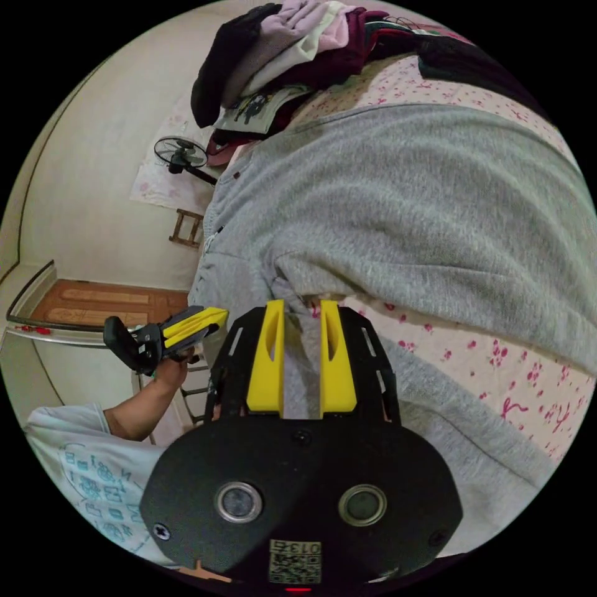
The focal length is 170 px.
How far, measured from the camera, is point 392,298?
126mm

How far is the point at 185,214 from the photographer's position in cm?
139.4

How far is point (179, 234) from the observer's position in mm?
1492

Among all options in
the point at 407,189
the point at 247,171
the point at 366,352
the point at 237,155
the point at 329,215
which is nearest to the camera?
the point at 366,352

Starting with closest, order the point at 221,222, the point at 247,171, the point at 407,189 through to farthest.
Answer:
the point at 407,189, the point at 247,171, the point at 221,222

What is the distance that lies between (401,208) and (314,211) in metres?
0.099

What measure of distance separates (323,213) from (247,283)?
0.485ft

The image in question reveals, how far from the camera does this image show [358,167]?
0.154 meters

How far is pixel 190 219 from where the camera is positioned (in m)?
1.469

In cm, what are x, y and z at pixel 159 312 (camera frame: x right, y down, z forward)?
(-142.6, 10.2, 143.2)

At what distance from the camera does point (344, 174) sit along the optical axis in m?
0.164

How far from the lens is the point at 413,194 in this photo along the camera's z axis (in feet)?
0.413

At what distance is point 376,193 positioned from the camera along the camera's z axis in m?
0.141

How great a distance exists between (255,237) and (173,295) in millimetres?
1977

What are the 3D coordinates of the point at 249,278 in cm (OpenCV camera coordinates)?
(-7.5, -3.5, 25.2)

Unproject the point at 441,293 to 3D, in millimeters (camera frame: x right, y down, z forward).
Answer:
(110, -7, 108)

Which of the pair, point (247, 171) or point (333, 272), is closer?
point (333, 272)

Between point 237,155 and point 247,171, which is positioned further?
point 237,155

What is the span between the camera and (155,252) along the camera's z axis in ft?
4.653

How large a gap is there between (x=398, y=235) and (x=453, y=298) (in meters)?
0.071

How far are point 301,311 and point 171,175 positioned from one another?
6.541 feet

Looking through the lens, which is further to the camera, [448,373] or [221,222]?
[221,222]

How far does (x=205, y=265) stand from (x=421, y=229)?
44.9cm
